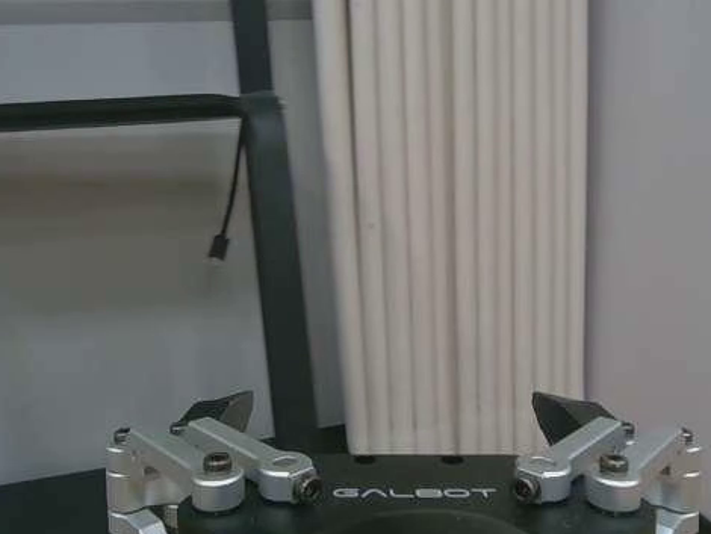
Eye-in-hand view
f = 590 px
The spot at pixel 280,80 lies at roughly 832 mm from the camera.
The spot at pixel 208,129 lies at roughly 831 mm from the camera.
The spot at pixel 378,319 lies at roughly 800 mm from the camera.
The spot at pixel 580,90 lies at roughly 805 mm from the camera.
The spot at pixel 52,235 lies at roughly 811 mm from the camera.
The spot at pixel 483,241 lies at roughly 812 mm from the camera.
